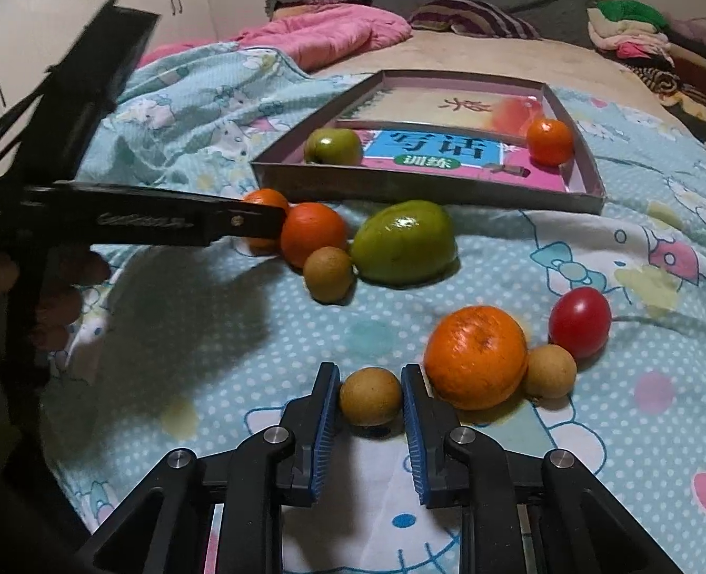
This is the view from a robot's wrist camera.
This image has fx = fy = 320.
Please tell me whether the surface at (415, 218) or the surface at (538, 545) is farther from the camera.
The surface at (415, 218)
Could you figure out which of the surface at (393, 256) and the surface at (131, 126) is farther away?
The surface at (131, 126)
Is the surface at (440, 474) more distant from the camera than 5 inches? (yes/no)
No
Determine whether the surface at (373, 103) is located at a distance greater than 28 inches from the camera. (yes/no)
No
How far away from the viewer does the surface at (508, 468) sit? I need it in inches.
Approx. 2.4 inches
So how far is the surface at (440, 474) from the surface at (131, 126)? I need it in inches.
Approx. 18.0 inches
